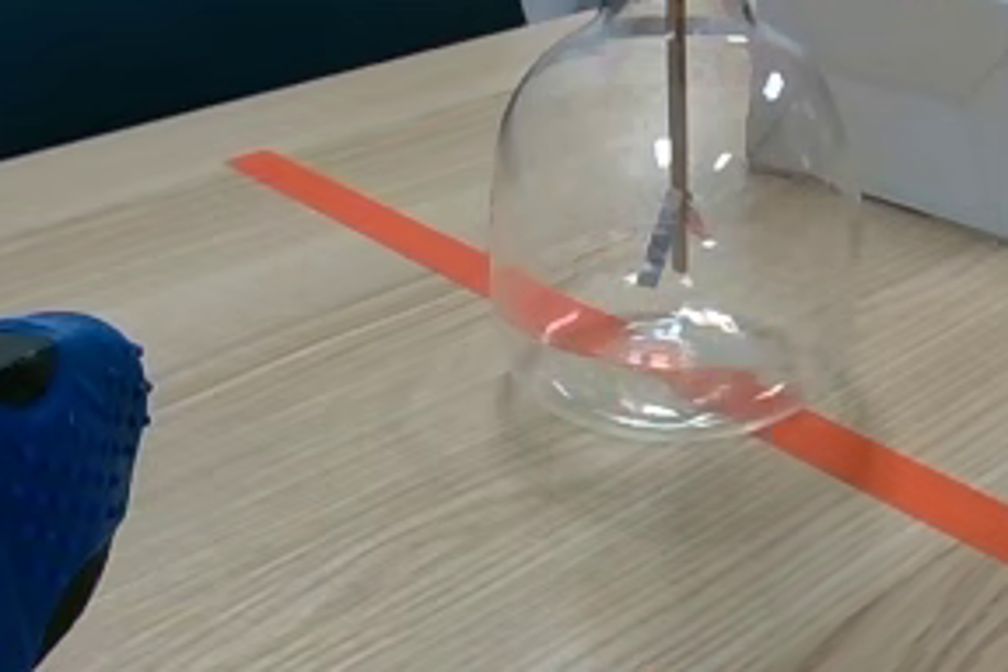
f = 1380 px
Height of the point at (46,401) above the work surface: 13.9 cm.
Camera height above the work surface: 18.8 cm.
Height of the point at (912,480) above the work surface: 0.0 cm.
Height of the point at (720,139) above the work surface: 8.0 cm.
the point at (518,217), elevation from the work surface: 5.9 cm.
